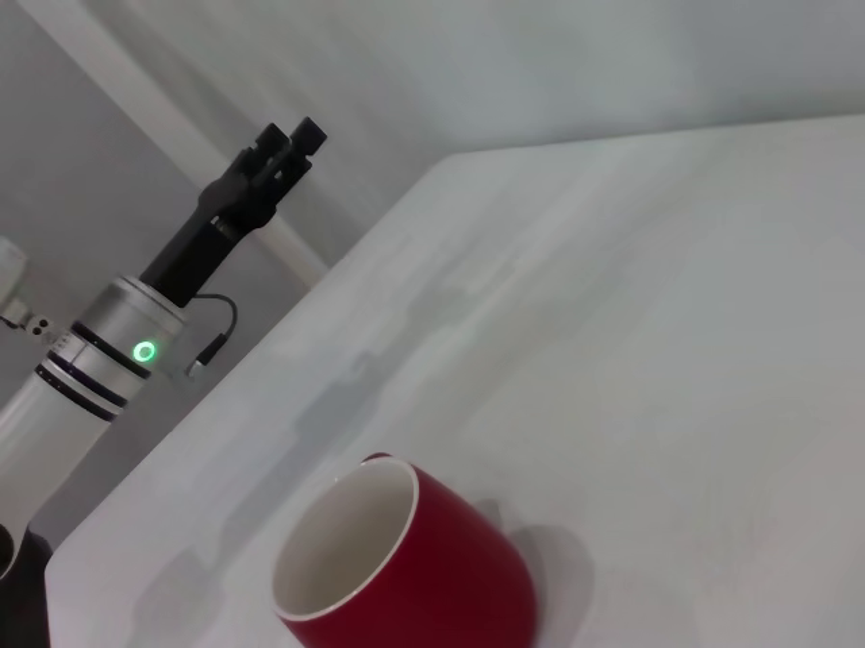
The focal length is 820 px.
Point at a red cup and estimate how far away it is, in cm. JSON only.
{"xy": [388, 563], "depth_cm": 29.2}
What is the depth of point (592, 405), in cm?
41.4
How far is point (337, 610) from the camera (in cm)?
29.1
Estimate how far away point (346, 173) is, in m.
1.11
